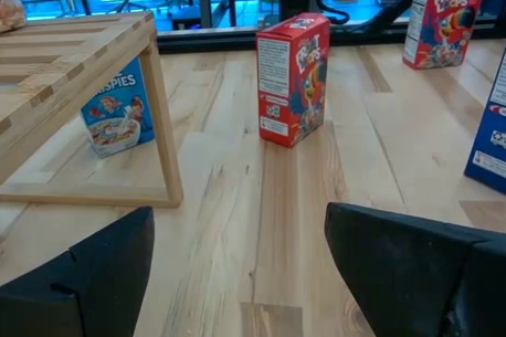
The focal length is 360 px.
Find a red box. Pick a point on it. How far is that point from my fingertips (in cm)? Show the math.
Where the fingertips would meet: pixel (238, 221), depth ≈ 11.0 cm
Red box: pixel (292, 43), depth ≈ 34.2 cm
Ahead = object depth - fingertip depth = 34.2 - 11.0 = 23.2 cm
Right of the fingertips ≈ 7.3 cm
Down from the fingertips ≈ -12.9 cm
Distance = √(ahead² + right² + down²) = √(23.2² + 7.3² + (-12.9)²) = 27.5 cm
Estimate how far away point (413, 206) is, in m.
0.308
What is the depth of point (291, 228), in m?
0.302
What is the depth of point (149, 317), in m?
0.245
